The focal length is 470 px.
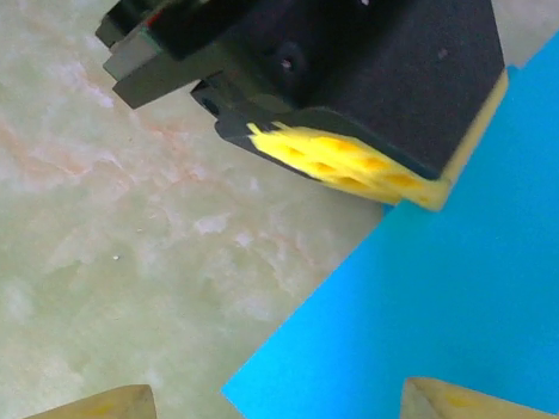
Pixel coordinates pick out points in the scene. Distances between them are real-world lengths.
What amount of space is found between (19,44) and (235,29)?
0.636ft

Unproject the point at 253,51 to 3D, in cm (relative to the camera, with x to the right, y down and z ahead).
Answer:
(-0.5, -2.8, 8.3)

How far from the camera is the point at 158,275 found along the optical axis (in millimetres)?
178

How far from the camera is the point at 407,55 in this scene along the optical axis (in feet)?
0.31

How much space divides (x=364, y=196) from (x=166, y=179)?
89mm

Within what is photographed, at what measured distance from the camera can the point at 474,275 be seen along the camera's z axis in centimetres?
14.1

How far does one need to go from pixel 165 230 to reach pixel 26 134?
0.264 ft

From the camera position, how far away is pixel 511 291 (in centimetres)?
14.6

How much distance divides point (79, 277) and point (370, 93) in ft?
0.45

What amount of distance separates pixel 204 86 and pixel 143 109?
10.6 centimetres

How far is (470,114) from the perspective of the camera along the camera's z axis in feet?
0.36

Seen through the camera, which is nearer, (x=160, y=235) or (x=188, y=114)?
(x=160, y=235)

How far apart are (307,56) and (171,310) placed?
117mm

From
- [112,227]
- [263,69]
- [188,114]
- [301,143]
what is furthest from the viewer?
[188,114]

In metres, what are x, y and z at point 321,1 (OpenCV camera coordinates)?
(0.008, -0.040, 0.090)

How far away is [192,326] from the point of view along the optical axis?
0.17 m

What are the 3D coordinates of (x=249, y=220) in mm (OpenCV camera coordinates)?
(-12, 4, 189)

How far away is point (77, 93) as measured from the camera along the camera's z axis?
0.21 meters

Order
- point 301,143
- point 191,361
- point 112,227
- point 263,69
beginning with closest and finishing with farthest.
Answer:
point 263,69, point 301,143, point 191,361, point 112,227

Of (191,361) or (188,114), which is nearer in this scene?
(191,361)

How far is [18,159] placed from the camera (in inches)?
7.81

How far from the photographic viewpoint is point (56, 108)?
0.689ft

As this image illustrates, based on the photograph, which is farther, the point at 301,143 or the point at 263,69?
the point at 301,143
